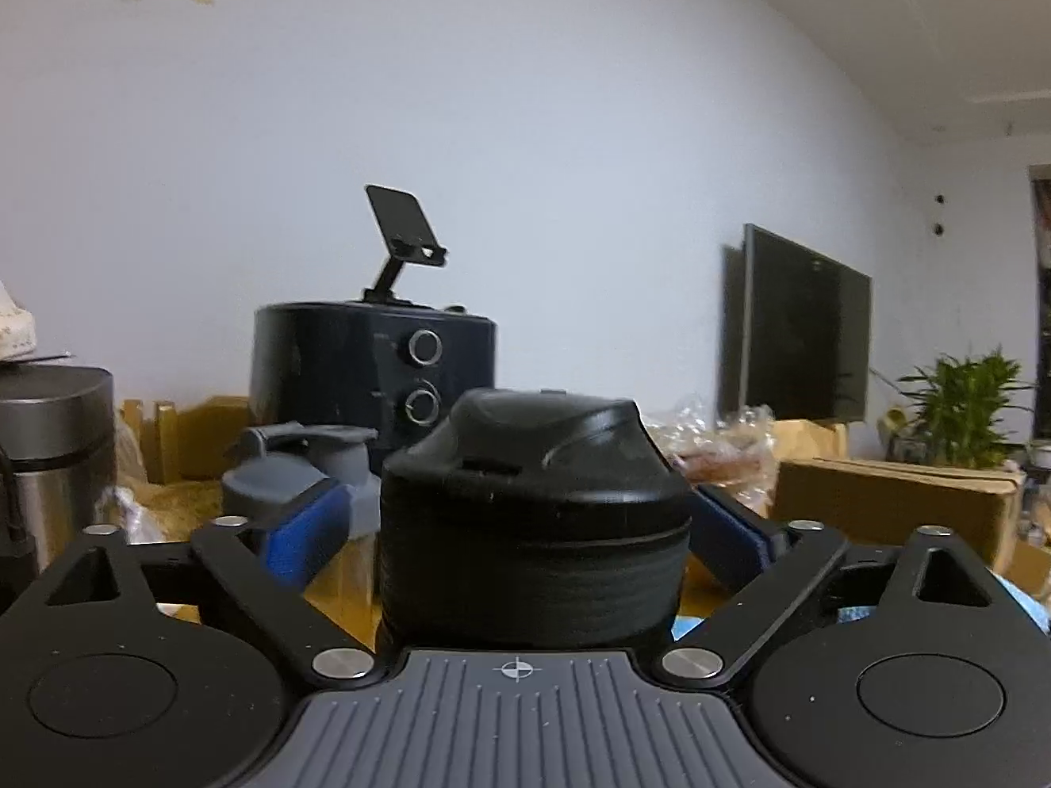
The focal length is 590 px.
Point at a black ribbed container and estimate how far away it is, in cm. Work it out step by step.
Position in the image: (533, 453)
Edge pixels: (381, 516), (689, 525)
Size in pixels = sqrt((689 - 381)^2 + (525 - 516)^2) = 308 px
Real size: about 5.8 cm
Depth = focal length * real size / size in pixels = 590 * 5.8 / 308 = 11.1 cm
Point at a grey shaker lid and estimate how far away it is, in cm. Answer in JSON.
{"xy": [270, 486], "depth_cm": 27.3}
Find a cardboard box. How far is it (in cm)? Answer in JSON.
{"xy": [894, 501], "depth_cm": 42.2}
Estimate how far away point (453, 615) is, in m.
0.097
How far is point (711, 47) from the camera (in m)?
1.551
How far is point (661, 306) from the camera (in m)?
1.433
